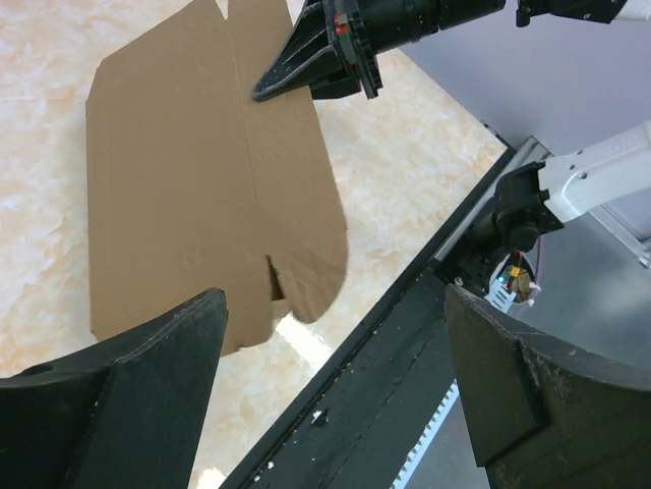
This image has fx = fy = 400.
**Question:** Which is closer to the camera if you compare the point at <468, 102> and the point at <385, 187>?
**Answer:** The point at <385, 187>.

**Question:** Less than 26 inches from the camera: is that where the point at <121, 290> is?
**Answer:** Yes.

**Question:** What's the depth to the point at <8, 310> in inches?
**Answer:** 14.7 inches.

**Question:** Estimate the true distance between the point at <185, 108> and the point at <8, 310>. (Unit: inches)
**Answer:** 10.0 inches.

**Question:** If you stretched a string from the point at <468, 102> straight to the point at <574, 252>, how long would it be in inches?
**Answer:** 13.6 inches.

**Question:** how far away is the point at <417, 209> from the camera in this shot
(Unit: inches)
**Answer:** 23.4 inches.

**Question:** hey which is further back, the point at <185, 108> or the point at <574, 252>
**Answer:** The point at <574, 252>.

